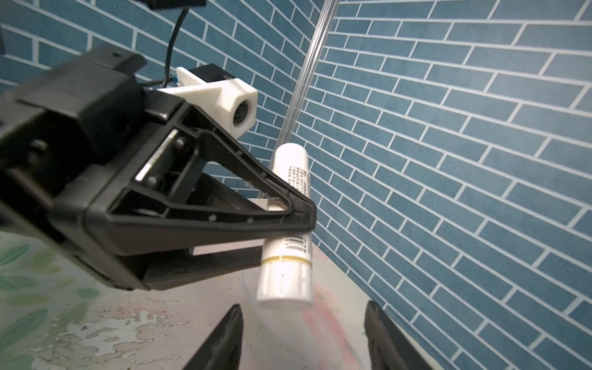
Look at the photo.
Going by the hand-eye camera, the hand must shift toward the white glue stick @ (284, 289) up.
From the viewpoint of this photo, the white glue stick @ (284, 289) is 0.09 m away.
